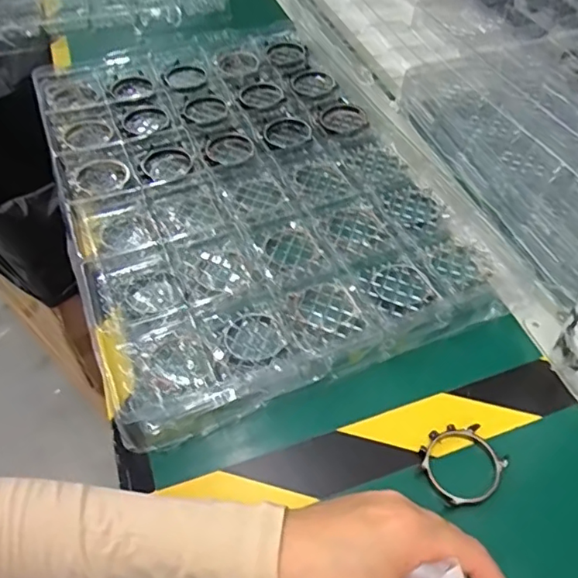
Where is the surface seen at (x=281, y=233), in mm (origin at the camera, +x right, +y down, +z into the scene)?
(-6, -46, 457)

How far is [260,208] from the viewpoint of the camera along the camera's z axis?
47.4 centimetres

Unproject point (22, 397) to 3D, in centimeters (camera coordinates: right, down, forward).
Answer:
(-62.1, 25.4, 129.6)

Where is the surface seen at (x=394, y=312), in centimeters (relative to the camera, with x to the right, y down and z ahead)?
(7.6, 1.7, 39.6)

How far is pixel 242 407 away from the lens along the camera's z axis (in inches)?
14.11

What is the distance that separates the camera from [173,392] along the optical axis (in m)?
0.355

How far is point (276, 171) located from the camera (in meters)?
0.504

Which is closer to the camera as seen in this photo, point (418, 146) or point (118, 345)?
point (118, 345)

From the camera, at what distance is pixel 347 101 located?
1.864 ft

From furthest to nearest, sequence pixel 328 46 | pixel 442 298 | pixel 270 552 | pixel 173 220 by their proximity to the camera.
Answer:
pixel 328 46, pixel 173 220, pixel 442 298, pixel 270 552

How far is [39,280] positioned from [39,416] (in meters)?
0.636

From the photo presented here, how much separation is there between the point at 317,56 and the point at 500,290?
0.367m

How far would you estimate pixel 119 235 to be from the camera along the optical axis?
457mm

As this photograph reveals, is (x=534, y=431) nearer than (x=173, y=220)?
Yes

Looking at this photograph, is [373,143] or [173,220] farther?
[373,143]

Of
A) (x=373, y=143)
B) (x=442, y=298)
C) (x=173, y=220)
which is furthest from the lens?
(x=373, y=143)

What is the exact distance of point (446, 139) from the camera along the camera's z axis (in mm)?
513

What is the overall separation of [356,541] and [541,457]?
0.159 metres

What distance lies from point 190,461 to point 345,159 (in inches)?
12.04

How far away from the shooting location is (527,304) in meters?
0.416

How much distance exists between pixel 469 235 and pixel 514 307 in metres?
0.069

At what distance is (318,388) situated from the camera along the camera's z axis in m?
0.377

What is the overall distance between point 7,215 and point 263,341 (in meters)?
0.462
